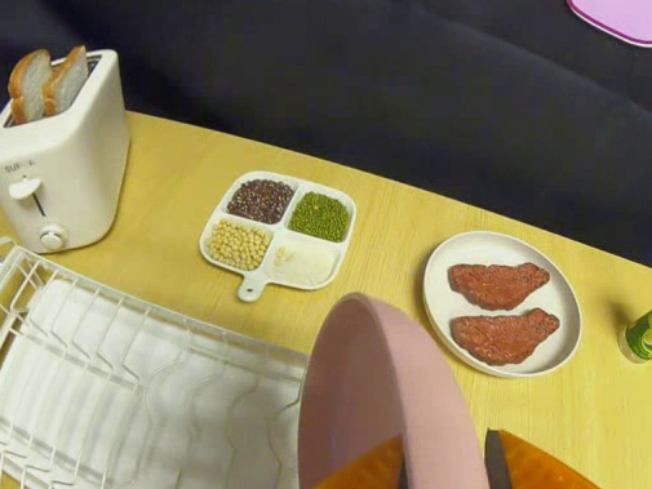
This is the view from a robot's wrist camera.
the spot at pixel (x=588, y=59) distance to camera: 0.405 m
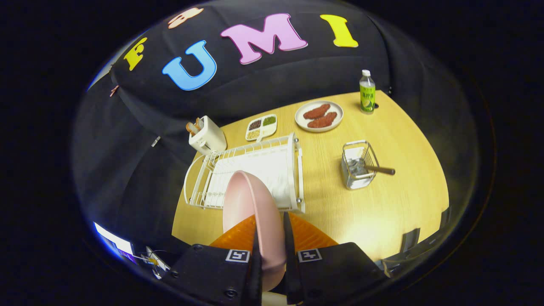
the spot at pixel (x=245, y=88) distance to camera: 0.633 m
